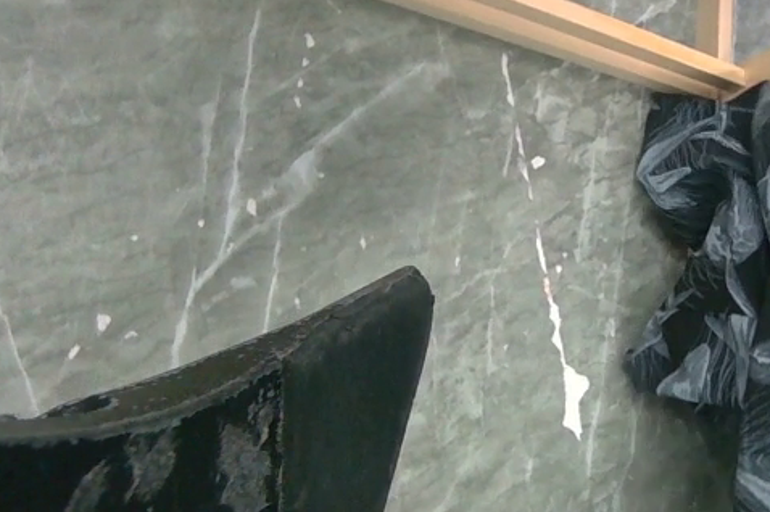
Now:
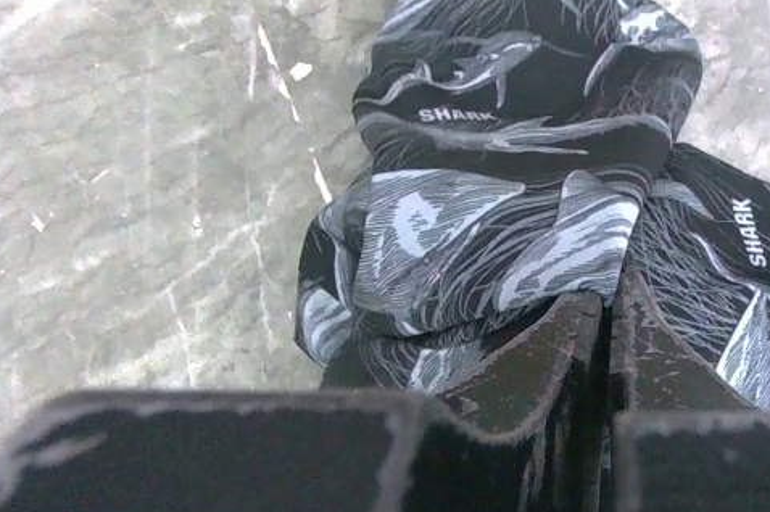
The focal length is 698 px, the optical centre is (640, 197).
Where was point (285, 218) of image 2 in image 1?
[513, 270]
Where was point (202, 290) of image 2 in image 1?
[452, 315]
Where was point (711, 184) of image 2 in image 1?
moved
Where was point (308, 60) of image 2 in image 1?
[543, 155]
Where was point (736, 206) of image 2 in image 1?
moved
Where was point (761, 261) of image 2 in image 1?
moved
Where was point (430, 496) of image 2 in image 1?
on the gripper
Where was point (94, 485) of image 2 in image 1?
on the gripper
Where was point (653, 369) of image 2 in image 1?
on the gripper
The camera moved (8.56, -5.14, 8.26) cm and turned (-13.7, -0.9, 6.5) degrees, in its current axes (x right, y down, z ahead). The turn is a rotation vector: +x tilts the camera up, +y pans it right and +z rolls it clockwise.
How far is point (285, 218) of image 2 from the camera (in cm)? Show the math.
Same point in image 1: (513, 270)
Lens distortion: small
Without the rotation = (513, 270) rotated by (13.7, 0.9, -6.5) degrees = (524, 116)
Shift in x = 524 - 285 = 239 px
Pixels from centre = 524 - 640 = -116 px
Depth = (focal length × move right - pixels from centre × move ahead) / shift = (698 × 8.56 - (-116) × 8.26) / 239 = (5974.88 - (-958.16)) / 239 = 6933.04 / 239 = 29.0 cm
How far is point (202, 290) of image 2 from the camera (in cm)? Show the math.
Same point in image 1: (452, 315)
Lens distortion: small
Without the rotation = (452, 315) rotated by (13.7, 0.9, -6.5) degrees = (471, 167)
Shift in x = 471 - 202 = 269 px
Pixels from centre = 471 - 640 = -169 px
Depth = (focal length × move right - pixels from centre × move ahead) / shift = (698 × 8.56 - (-169) × 8.26) / 269 = (5974.88 - (-1395.94)) / 269 = 7370.82 / 269 = 27.4 cm
